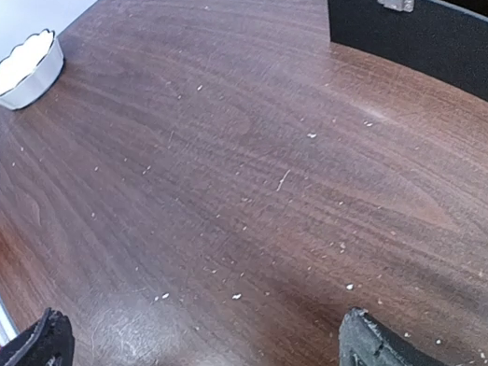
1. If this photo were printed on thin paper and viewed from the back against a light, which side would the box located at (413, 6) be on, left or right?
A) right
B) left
B
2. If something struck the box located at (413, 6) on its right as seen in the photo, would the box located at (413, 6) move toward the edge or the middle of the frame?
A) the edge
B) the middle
B
